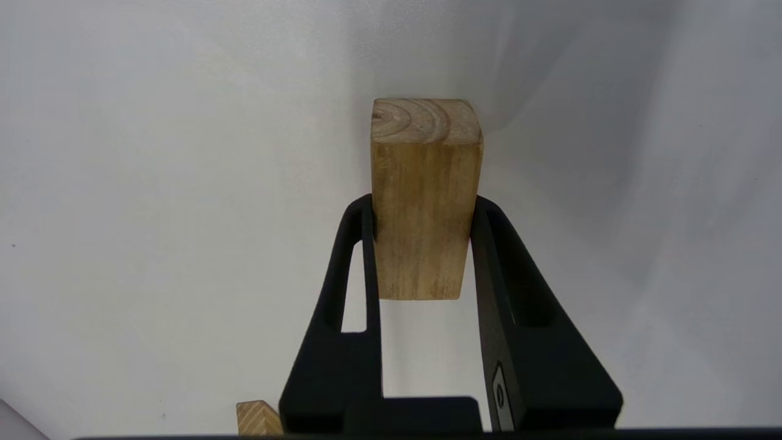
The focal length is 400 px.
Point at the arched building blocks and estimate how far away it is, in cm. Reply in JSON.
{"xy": [424, 195], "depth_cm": 10.6}
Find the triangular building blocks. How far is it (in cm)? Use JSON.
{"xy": [258, 419], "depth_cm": 26.9}
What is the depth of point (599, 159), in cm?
13.2
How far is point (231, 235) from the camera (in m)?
0.182
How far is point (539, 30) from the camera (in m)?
0.113
